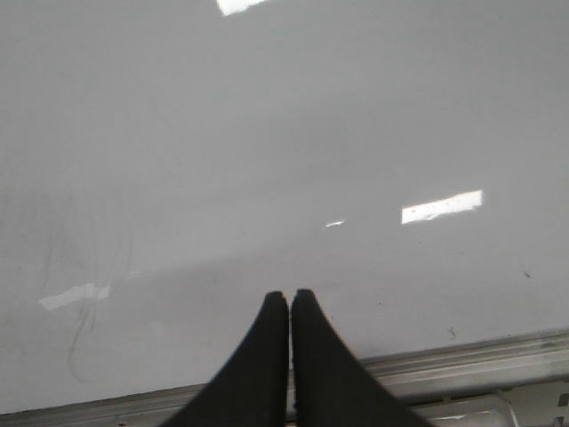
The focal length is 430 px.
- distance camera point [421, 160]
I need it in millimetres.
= 195
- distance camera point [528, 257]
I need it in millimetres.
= 189
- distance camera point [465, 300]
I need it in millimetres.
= 194
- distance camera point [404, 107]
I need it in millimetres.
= 195
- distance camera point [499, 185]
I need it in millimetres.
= 190
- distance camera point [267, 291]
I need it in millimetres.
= 208
